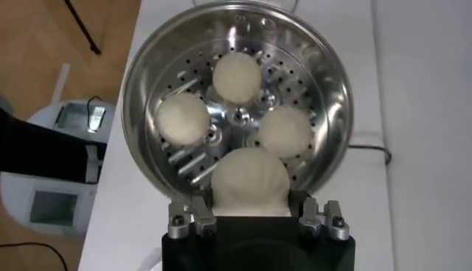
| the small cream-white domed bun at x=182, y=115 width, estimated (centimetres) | 7 |
